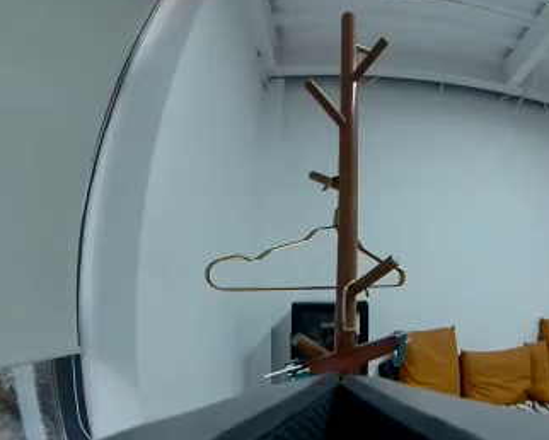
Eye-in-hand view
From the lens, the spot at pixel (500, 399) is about 36.3 in away.
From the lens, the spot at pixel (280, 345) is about 59.9 in away.
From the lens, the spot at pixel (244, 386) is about 55.4 in away.
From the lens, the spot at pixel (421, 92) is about 71.6 in away.
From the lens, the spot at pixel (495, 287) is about 51.7 in away.
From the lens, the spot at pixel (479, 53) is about 59.3 in away.
